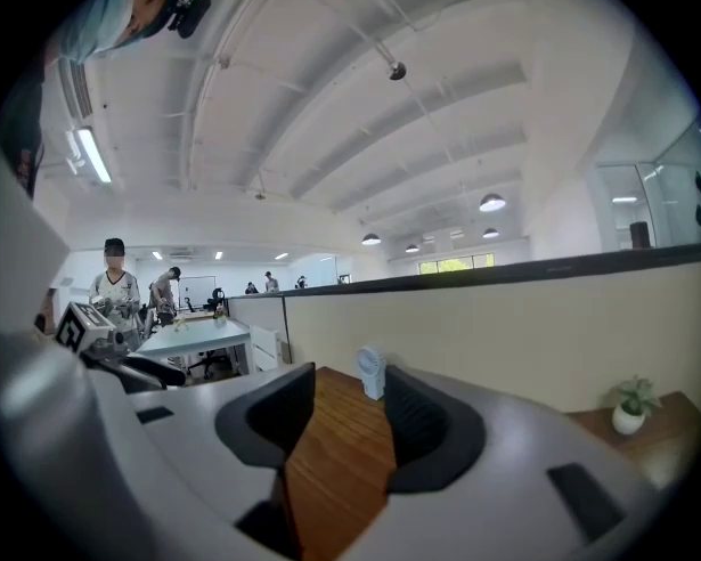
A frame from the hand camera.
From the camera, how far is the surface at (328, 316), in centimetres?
55.3
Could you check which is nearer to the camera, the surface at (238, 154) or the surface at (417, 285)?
surface at (417, 285)
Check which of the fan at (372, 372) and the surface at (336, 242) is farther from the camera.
surface at (336, 242)
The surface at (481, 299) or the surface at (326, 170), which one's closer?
surface at (481, 299)
